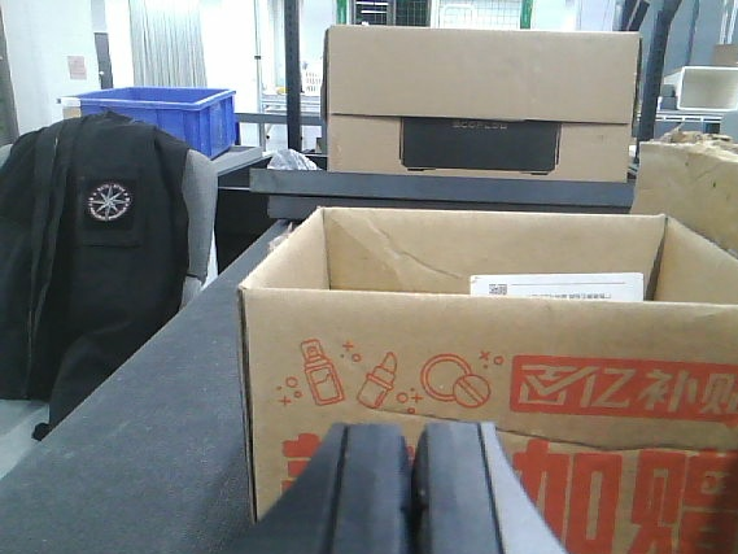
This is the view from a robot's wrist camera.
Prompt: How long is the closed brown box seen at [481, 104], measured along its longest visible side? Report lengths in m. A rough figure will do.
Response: 0.44 m

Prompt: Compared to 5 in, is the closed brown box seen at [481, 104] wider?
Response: yes

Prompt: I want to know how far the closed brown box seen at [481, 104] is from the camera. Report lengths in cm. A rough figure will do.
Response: 90 cm

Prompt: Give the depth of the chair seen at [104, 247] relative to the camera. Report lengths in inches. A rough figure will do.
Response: 47 in

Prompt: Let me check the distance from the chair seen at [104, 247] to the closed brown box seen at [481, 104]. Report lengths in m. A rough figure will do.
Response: 0.75 m

